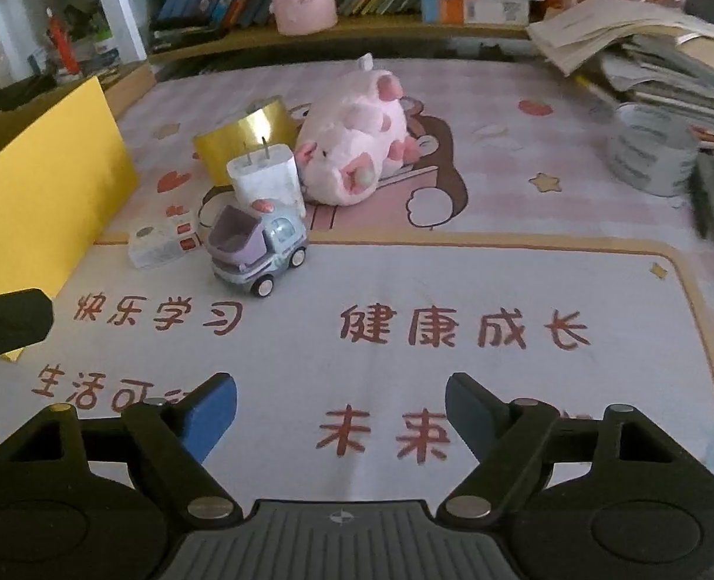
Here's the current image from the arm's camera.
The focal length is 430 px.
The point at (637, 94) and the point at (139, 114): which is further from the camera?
point at (139, 114)

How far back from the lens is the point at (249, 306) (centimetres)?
25.7

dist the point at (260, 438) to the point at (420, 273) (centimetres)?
13.2

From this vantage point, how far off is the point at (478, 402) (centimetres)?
10.3

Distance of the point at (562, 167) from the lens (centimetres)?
32.0

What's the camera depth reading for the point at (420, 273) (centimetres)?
26.1

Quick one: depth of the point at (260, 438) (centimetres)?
20.0

